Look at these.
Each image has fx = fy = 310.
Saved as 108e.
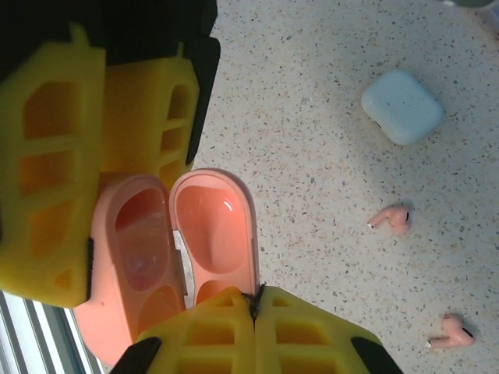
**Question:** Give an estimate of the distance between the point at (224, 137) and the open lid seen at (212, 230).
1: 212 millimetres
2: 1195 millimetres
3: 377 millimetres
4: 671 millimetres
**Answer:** 1

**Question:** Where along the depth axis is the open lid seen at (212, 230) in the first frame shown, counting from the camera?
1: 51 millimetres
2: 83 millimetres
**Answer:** 2

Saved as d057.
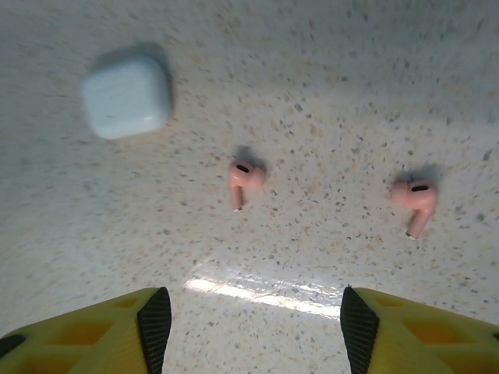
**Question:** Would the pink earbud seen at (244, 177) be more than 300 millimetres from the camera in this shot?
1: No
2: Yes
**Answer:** 1

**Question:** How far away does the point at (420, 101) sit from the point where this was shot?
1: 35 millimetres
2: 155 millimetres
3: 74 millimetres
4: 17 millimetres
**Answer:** 2

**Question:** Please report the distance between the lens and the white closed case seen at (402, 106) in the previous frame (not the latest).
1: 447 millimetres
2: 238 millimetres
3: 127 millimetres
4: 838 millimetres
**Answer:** 2

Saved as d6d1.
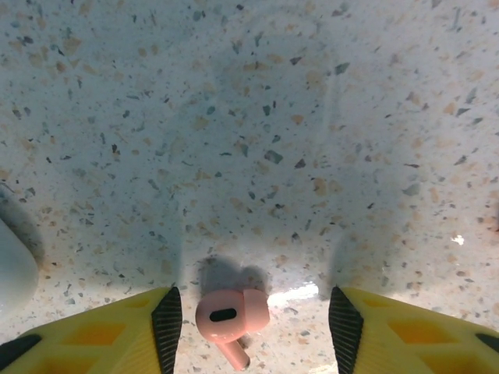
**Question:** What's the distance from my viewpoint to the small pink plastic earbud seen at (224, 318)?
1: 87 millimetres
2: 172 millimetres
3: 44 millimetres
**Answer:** 1

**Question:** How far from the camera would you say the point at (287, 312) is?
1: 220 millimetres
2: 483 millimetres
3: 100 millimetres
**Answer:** 3

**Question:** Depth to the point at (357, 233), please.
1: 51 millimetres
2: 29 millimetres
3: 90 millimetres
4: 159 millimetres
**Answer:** 3

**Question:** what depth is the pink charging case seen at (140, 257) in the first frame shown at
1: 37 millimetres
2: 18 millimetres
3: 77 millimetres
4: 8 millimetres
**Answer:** 3

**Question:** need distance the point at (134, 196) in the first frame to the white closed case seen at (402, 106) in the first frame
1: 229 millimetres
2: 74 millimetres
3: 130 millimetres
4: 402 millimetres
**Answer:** 1

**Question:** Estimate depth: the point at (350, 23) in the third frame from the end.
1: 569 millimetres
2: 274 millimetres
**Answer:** 2

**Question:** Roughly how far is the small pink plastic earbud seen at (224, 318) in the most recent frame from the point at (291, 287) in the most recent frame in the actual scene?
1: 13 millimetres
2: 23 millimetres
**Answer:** 2

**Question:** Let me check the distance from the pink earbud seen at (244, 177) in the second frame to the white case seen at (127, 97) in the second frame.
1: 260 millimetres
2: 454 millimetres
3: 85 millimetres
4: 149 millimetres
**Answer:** 3

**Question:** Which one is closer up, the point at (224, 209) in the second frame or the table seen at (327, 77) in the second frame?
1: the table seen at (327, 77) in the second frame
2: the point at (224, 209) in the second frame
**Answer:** 1

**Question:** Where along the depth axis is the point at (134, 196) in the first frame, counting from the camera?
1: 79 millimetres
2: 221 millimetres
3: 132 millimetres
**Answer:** 1

